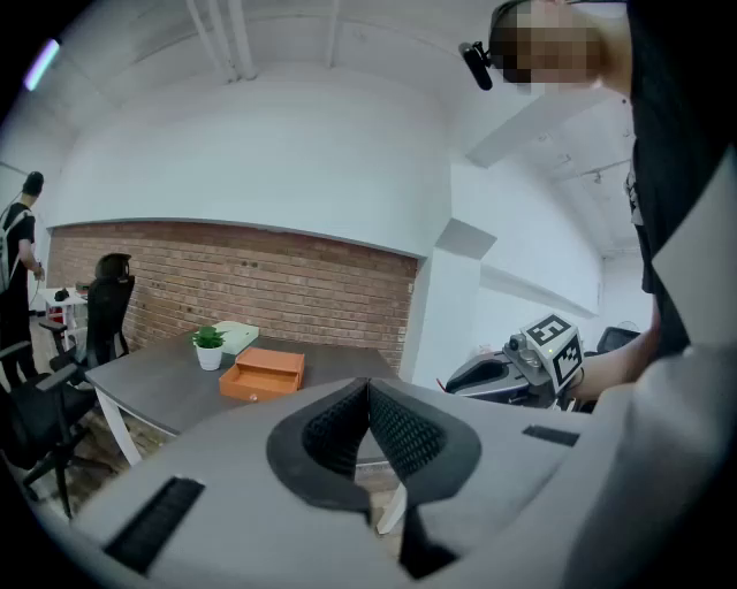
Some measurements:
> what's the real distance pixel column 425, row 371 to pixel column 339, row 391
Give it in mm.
around 1151 mm
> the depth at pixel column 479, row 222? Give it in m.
around 0.942 m
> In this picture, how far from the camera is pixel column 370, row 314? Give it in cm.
around 118.1 cm
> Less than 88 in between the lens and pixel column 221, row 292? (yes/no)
yes
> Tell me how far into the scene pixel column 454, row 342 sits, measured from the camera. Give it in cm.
around 110.5 cm
